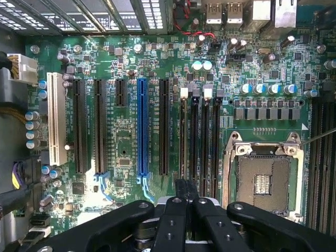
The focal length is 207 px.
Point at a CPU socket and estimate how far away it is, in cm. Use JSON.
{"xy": [263, 181], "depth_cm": 19.8}
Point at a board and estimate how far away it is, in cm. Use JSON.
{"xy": [126, 136], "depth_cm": 20.1}
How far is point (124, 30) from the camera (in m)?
0.187
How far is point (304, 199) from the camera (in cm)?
20.0
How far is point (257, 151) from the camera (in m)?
0.196
